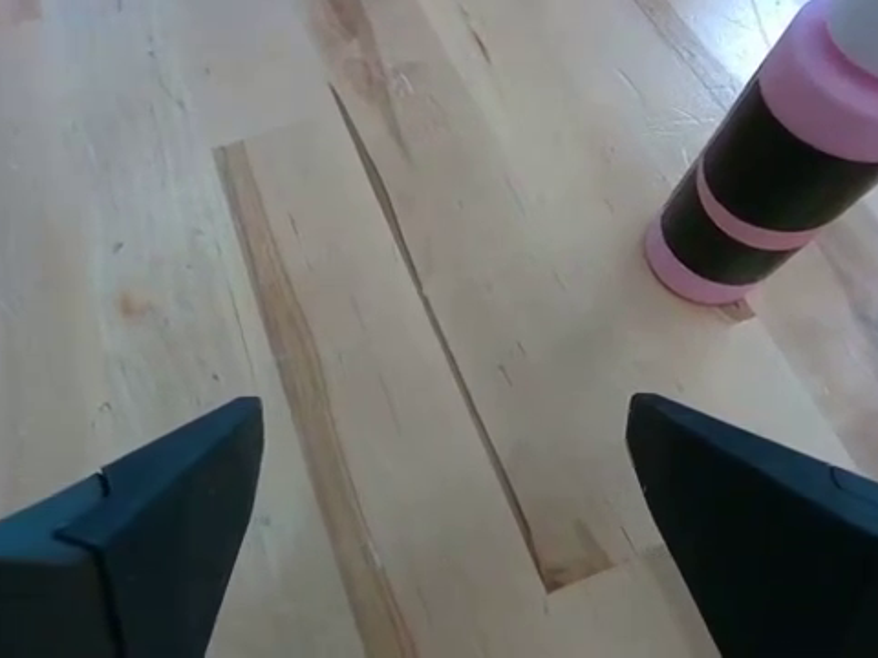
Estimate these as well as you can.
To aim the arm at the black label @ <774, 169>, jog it 6.5 centimeters right and 4.3 centimeters up.
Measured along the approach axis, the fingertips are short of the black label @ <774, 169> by 2.9 centimeters.
